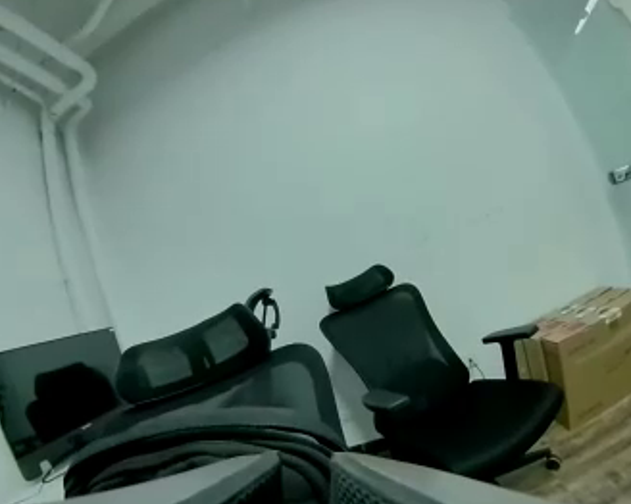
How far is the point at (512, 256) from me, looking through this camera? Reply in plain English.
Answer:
It's about 1.5 m away.
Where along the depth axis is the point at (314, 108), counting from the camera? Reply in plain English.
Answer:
1.7 m, roughly.
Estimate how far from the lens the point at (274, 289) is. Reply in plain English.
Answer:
Roughly 1.6 m.
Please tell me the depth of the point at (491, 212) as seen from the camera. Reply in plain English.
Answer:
It's 1.5 m away.
